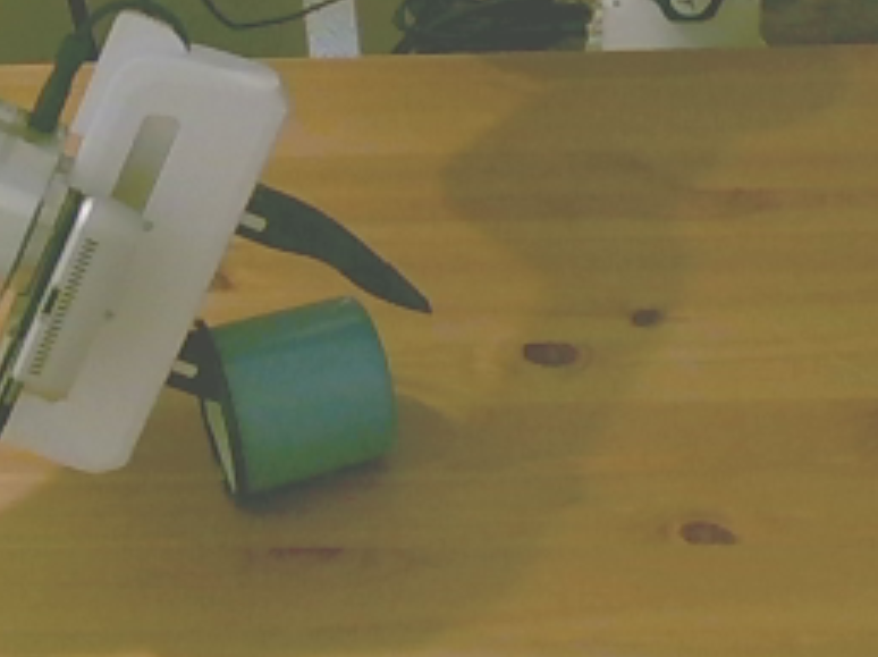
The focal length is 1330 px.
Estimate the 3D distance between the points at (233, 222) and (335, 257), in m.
0.048
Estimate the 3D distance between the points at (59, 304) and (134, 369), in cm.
4.4
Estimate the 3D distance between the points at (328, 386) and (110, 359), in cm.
10.3
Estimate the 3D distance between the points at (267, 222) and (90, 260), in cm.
7.7
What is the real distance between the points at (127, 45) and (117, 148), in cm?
4.3
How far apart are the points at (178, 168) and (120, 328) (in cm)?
7.9
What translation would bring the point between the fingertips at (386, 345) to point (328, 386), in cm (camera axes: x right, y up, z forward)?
-2.8, -2.0, 0.1
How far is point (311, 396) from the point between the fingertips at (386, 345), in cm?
4.2
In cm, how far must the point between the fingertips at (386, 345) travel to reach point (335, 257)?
5.9
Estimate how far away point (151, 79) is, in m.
0.548
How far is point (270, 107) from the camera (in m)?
0.563
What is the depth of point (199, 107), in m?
0.556
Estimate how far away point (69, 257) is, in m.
0.568
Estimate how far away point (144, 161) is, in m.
0.563
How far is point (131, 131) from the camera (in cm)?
55.7
